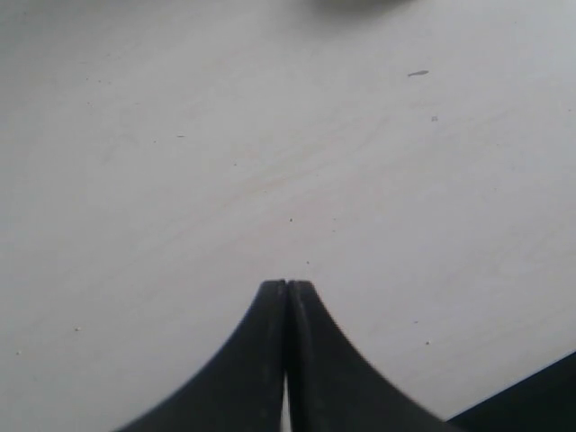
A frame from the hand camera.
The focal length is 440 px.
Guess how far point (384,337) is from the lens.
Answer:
11.8 in.
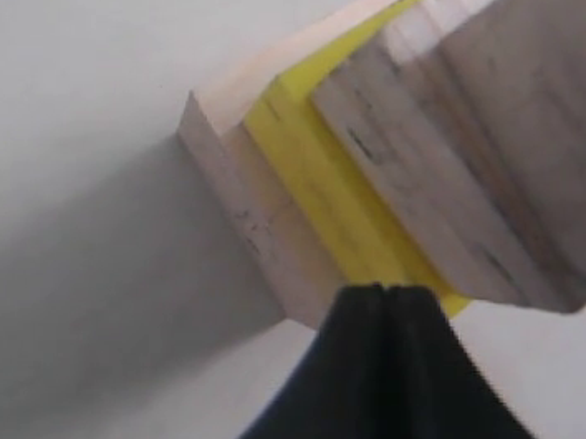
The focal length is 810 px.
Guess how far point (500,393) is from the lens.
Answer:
12.2 in.
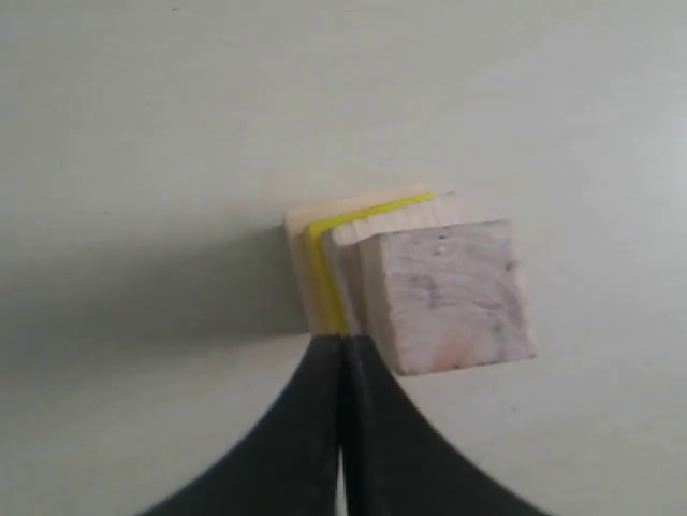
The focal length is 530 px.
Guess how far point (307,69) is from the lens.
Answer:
14.6 in.
